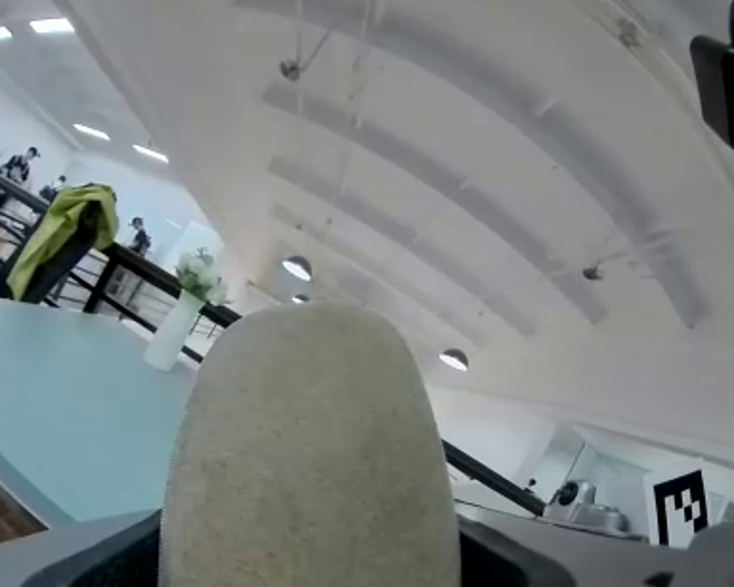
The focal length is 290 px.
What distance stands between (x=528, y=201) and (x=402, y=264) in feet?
8.53

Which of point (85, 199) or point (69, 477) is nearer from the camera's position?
point (69, 477)

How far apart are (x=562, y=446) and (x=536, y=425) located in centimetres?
74.9

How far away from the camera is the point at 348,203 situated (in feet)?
16.00

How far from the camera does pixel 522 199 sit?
3.26m

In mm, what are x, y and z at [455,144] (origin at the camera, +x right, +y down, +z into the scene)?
(977, -1618, 3124)

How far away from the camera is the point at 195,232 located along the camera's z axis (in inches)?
190.84

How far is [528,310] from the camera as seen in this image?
4.66 metres

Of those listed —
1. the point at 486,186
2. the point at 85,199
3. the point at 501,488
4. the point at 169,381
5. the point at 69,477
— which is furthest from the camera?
the point at 486,186

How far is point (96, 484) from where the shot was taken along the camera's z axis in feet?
0.60

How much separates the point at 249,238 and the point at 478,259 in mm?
4345

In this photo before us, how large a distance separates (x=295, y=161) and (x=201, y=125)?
1.75 metres

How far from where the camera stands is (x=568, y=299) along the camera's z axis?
4021mm

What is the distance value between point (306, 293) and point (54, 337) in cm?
706.4

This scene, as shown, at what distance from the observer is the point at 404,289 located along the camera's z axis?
603.6 centimetres

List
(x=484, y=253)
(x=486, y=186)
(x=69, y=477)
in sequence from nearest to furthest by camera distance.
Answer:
(x=69, y=477)
(x=486, y=186)
(x=484, y=253)

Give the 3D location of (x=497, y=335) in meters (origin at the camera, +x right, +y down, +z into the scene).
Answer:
(2.554, 0.729, 5.528)

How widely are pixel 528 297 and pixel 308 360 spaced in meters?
5.04

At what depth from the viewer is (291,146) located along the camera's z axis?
426.4 cm

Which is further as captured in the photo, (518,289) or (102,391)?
(518,289)

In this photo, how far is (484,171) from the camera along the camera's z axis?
323.3 cm

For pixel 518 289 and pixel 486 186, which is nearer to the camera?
pixel 486 186

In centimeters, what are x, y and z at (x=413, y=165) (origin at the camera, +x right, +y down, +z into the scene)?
(62.0, -164.0, 376.7)
